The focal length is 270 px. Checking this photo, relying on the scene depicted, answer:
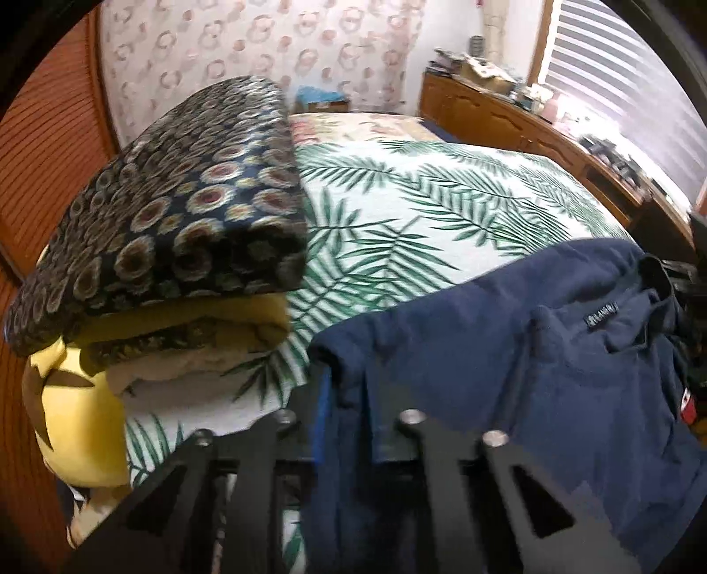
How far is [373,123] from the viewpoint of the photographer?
112.9cm

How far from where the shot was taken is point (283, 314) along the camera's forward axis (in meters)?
0.109

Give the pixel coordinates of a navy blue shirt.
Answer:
(507, 375)

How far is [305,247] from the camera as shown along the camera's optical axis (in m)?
0.089

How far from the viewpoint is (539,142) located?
104.4 centimetres

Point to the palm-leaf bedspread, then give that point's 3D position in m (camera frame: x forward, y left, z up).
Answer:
(420, 212), at (0.211, -0.057, 0.067)

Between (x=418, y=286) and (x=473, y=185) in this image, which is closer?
(x=418, y=286)

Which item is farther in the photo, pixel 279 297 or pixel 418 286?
pixel 418 286

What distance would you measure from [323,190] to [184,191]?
14.9 cm

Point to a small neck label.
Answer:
(601, 318)

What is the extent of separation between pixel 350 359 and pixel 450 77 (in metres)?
2.252

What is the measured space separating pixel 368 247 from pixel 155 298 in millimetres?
134

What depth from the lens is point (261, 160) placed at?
10.3 centimetres

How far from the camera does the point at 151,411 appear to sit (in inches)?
3.96

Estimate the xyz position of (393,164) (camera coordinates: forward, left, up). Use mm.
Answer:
(263, -46, 136)

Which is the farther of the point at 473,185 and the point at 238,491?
the point at 473,185

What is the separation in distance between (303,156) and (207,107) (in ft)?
0.385

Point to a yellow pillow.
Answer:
(74,410)

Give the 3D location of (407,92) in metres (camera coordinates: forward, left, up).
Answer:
(1.750, -0.467, 1.655)

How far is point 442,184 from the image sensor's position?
246 mm

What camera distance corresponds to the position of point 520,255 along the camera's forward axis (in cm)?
19.1
